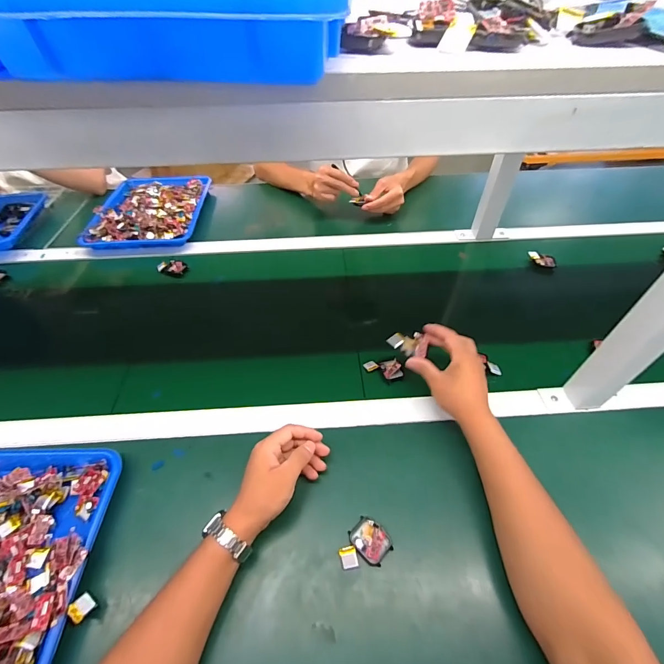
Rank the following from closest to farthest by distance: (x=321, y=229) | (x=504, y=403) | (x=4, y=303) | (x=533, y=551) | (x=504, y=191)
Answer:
1. (x=533, y=551)
2. (x=504, y=403)
3. (x=504, y=191)
4. (x=321, y=229)
5. (x=4, y=303)

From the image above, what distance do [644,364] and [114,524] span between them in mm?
665

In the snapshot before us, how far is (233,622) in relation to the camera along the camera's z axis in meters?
0.364

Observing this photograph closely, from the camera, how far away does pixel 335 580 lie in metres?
0.390

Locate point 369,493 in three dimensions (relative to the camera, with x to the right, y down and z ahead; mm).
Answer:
(49, 209, 456)

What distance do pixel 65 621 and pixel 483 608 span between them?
424 millimetres

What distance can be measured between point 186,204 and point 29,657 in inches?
31.75

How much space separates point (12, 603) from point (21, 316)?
4.927 ft

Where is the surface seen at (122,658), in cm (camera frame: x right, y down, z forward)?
(-18.5, 28.7, 31.1)

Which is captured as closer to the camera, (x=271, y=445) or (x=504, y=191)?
(x=271, y=445)

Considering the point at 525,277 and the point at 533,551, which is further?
the point at 525,277

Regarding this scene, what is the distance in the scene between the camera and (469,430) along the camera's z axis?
44.3 cm

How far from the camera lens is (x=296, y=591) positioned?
1.260ft

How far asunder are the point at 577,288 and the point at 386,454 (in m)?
0.464

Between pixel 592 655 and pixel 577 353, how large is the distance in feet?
1.470

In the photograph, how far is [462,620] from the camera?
0.365 m

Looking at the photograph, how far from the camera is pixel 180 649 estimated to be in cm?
31.9

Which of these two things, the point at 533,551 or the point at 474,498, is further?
the point at 474,498

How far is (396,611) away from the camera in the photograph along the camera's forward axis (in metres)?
0.373

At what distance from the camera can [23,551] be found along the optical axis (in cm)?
39.5

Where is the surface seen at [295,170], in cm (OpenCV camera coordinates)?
(-9.2, -40.6, 89.0)

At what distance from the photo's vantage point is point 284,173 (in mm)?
913

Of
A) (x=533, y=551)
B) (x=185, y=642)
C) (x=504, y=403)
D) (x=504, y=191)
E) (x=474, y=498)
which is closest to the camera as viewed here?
(x=185, y=642)
